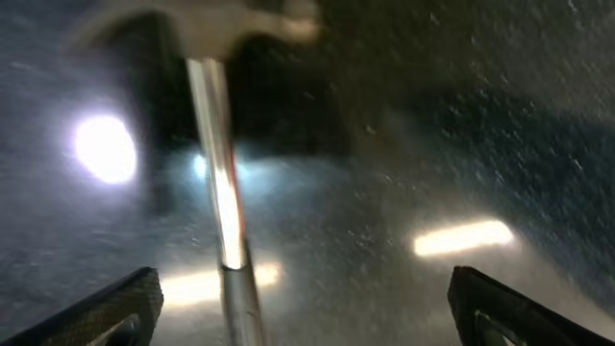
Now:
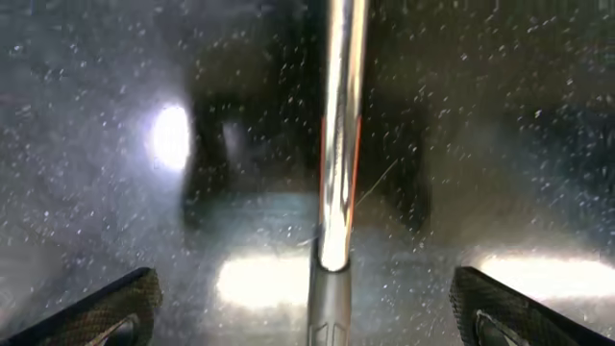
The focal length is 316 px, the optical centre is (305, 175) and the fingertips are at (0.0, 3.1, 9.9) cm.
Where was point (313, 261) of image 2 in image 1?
[219, 264]
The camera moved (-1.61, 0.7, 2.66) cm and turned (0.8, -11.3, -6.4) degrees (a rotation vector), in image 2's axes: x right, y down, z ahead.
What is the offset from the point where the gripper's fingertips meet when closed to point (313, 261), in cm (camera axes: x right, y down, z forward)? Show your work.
Match in image 1: (219, 264)
Lens distortion: small
Corrected for the turn = (219, 264) rotated by (-0.8, 11.3, 6.4) degrees = (274, 259)
Disparity in x = 274 - 313 = -39 px
Pixels from centre = 274 - 305 = -31 px
Depth = (focal length * move right - pixels from centre * move ahead) / disparity = (316 * (-1.61) - (-31) * 2.66) / (-39) = (-508.76 - (-82.46)) / (-39) = -426.3 / (-39) = 10.9 cm
Right of the camera = (x - centre x) * depth / focal length = (313 - 305) * 10.9 / 316 = 0.3 cm
Down from the camera = (y - centre y) * depth / focal length = (261 - 175) * 10.9 / 316 = 3.0 cm
Offset = (right, down, depth) - fingertips = (0.3, 3.0, 10.9) - (0.0, 3.1, 9.9) = (0.3, -0.1, 1.0) cm
Between the fingers? maybe
